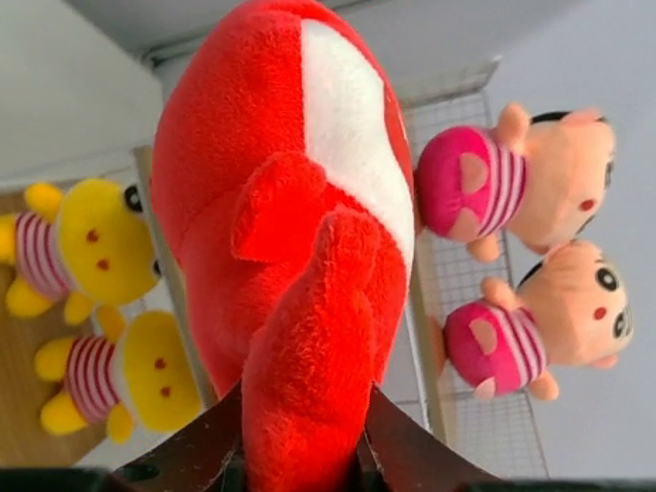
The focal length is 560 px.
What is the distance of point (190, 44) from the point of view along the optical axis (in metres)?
0.934

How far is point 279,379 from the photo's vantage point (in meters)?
0.083

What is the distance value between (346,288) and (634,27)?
832mm

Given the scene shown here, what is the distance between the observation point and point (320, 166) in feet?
0.484

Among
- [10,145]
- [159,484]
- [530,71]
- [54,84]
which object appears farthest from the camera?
[530,71]

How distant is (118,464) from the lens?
2.126 feet

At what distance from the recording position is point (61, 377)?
553mm

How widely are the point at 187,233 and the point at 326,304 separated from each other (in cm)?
8.5

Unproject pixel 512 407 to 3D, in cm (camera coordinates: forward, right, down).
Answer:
(71.0, 24.0, 21.0)

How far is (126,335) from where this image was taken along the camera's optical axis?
52.6 cm

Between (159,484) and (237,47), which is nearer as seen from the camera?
(159,484)

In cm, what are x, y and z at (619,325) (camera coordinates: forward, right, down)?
(46.5, 24.7, 6.7)

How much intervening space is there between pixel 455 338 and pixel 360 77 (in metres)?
0.347

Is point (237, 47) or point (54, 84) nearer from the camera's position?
point (237, 47)

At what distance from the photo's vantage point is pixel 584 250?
0.477 m

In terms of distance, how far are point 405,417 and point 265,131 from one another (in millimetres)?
96

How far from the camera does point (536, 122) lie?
45.1 centimetres

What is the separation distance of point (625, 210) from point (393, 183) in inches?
26.18

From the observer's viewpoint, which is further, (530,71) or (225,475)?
(530,71)

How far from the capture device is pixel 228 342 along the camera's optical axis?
0.437 ft

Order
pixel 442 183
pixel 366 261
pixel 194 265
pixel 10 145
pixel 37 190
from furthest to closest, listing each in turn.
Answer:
1. pixel 10 145
2. pixel 37 190
3. pixel 442 183
4. pixel 194 265
5. pixel 366 261

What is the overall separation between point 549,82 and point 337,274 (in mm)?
782

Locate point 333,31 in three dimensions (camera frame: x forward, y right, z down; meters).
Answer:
(0.178, 0.002, -0.067)
